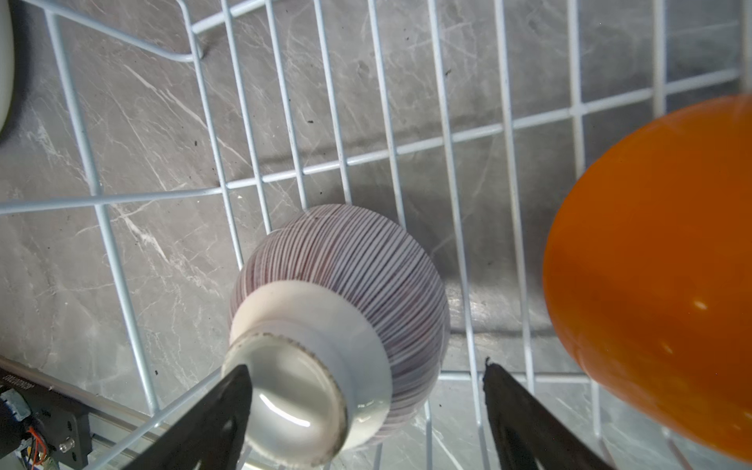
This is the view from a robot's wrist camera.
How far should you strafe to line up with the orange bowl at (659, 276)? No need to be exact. right by 8 centimetres
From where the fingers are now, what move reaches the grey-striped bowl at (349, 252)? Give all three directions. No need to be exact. left by 1 centimetre, up by 3 centimetres and forward by 3 centimetres
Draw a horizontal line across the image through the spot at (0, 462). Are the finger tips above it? yes
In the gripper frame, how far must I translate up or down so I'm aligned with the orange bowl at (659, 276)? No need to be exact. up by 4 centimetres
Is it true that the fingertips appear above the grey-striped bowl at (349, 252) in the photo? no
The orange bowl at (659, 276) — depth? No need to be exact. 7 centimetres
